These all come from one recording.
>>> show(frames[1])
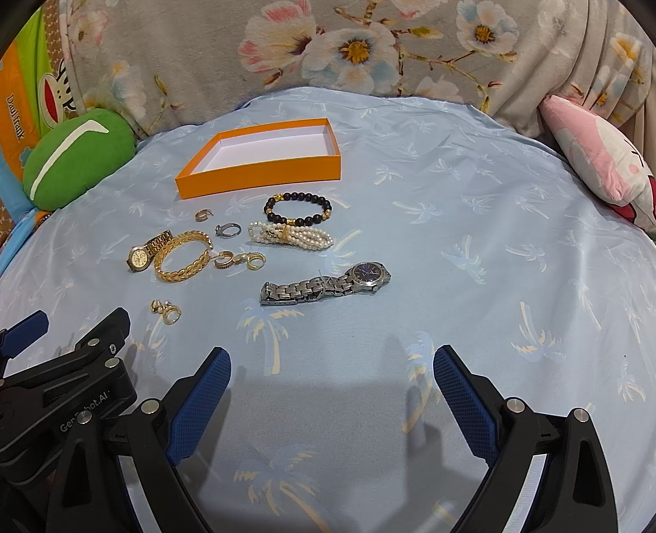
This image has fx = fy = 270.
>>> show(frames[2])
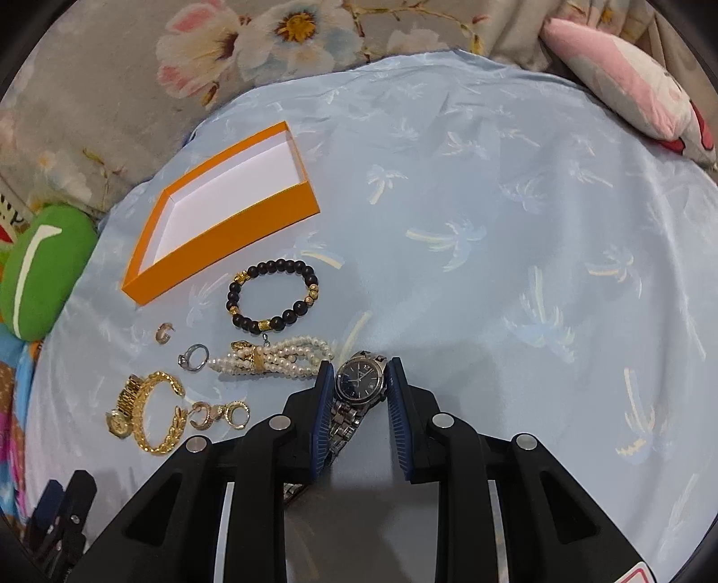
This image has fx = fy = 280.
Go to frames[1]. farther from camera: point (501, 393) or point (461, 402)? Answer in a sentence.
I'd go with point (501, 393).
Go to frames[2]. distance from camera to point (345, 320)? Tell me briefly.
Around 15.2 centimetres.
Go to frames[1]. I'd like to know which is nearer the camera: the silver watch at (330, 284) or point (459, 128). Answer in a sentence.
The silver watch at (330, 284) sits closer.
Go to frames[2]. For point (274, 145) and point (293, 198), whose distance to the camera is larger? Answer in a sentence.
Point (274, 145) sits farther back.
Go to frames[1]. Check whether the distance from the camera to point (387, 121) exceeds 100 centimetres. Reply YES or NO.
NO
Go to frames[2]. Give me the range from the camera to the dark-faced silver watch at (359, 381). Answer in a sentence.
It's 12.0 centimetres away.
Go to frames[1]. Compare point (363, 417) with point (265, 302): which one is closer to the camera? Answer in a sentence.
That would be point (363, 417).
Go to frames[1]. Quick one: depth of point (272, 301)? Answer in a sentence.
It's about 17.2 centimetres away.
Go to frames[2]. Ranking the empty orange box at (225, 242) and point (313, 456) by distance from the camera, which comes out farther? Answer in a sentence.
The farther one is the empty orange box at (225, 242).
